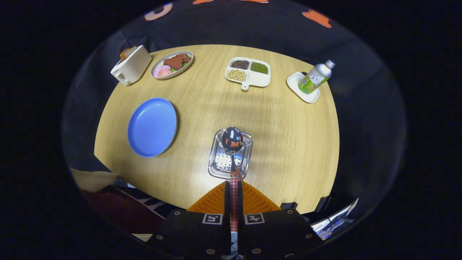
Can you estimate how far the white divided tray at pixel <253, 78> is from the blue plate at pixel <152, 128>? 37.3 cm.
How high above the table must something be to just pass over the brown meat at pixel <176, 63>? 3.3 cm.
